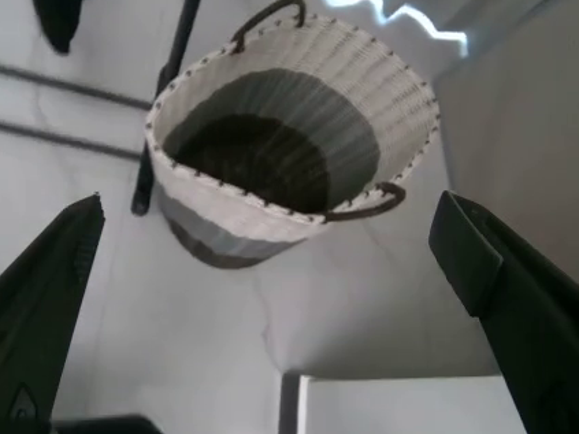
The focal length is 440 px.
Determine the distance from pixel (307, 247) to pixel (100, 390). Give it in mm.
approx. 573 mm
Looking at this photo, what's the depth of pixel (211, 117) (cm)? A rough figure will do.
approx. 89 cm
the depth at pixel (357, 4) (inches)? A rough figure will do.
approx. 60 in
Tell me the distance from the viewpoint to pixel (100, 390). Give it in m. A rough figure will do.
approx. 0.82 m
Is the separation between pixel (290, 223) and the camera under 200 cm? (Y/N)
Y
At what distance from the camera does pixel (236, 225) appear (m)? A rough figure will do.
approx. 0.68 m
